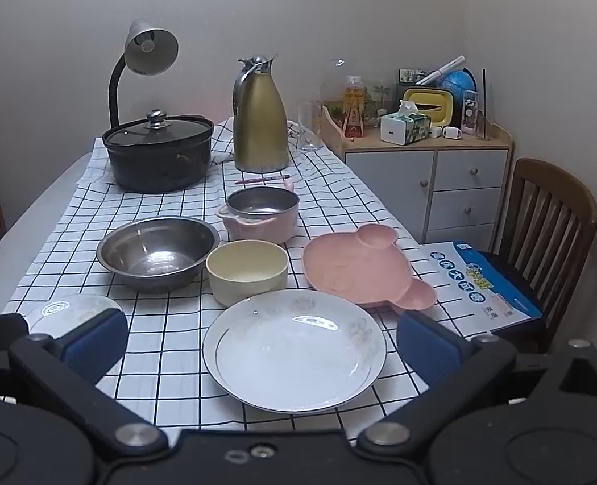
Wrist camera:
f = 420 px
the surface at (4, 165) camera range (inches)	48.2
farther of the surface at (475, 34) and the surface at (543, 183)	surface at (475, 34)
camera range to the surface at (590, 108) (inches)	34.2
